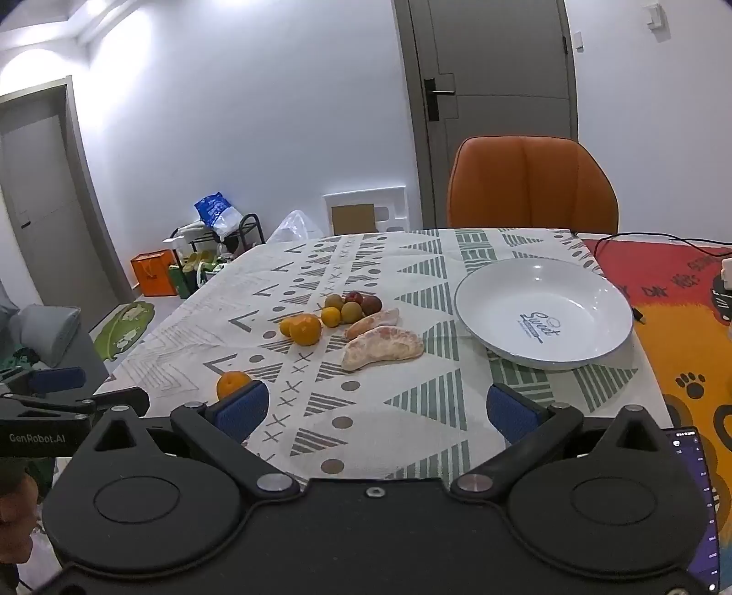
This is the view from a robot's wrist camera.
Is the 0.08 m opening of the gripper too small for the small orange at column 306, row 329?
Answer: nope
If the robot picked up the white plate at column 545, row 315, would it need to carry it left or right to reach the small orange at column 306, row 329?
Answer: left
